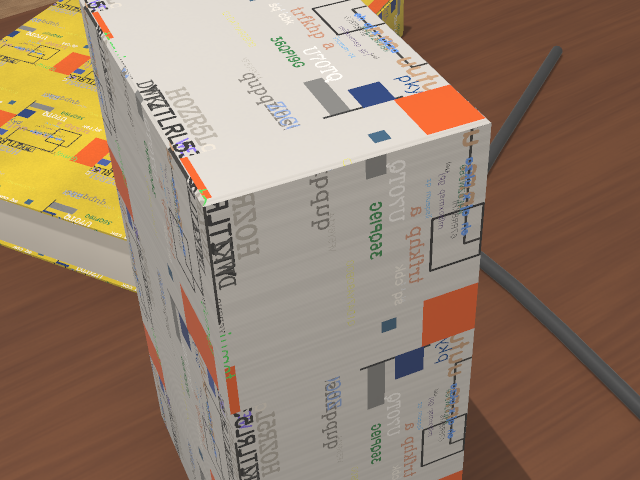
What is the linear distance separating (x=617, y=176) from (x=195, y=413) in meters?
0.26

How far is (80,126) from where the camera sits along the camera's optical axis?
47.4 cm

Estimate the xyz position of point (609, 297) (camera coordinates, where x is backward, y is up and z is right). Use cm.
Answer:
(-41.7, -2.3, 11.5)

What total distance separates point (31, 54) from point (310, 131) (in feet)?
1.13

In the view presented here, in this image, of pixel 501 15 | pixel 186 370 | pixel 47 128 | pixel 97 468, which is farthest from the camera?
pixel 501 15

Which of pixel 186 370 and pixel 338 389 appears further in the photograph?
pixel 186 370

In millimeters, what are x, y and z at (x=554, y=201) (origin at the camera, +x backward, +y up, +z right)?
(-466, 17, 105)

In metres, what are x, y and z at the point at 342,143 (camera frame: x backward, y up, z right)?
(-0.215, 0.020, 0.005)

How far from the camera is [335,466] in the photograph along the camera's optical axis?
0.883 ft

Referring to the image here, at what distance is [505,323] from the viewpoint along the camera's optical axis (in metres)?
0.41

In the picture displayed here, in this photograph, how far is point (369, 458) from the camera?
27.3 cm

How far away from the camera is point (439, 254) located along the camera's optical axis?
23.8cm

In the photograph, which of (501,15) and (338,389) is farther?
(501,15)

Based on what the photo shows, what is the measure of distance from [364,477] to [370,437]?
16 mm

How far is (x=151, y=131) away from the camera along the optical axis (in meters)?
0.23

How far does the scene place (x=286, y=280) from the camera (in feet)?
0.73

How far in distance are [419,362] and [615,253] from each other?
0.676 ft

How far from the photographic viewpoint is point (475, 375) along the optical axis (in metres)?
0.39

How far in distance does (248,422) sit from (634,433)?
175 mm

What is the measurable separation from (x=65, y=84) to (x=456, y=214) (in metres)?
0.32

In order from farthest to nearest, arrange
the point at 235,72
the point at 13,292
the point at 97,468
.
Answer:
the point at 13,292
the point at 97,468
the point at 235,72

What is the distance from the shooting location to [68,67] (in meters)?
0.52
